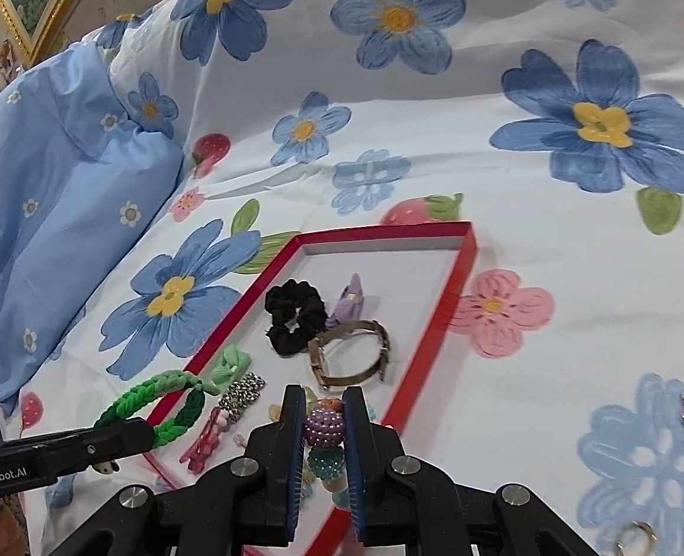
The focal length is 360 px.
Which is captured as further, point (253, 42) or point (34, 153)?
point (34, 153)

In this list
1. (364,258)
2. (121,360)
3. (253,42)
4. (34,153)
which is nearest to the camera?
(364,258)

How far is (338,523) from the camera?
0.16m

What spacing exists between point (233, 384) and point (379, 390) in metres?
0.13

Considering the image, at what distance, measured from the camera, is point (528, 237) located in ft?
0.91

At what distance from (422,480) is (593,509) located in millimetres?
142

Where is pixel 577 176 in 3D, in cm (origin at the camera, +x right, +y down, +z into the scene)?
(23.3, -10.2, 29.5)

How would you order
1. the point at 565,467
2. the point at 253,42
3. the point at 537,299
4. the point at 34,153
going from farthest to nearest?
the point at 34,153, the point at 253,42, the point at 537,299, the point at 565,467

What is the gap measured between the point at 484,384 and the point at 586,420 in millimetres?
71

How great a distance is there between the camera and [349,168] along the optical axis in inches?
18.36

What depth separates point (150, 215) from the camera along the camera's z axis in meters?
0.65

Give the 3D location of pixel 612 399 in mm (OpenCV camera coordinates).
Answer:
(160, 66, 160)

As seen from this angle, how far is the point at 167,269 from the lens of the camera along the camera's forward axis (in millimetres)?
517

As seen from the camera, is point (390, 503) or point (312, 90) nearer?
point (390, 503)

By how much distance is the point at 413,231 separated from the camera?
32.9cm

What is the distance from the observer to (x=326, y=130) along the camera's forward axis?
1.676ft

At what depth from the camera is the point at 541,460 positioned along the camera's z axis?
6.21 inches

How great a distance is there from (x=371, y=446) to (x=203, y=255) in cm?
46.5

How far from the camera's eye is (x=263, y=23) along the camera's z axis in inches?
17.85

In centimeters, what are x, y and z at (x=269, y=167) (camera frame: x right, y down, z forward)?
(-11.3, -17.7, 55.3)

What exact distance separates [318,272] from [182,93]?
51.4cm

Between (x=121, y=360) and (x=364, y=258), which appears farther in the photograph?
(x=121, y=360)

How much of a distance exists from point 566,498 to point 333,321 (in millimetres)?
215
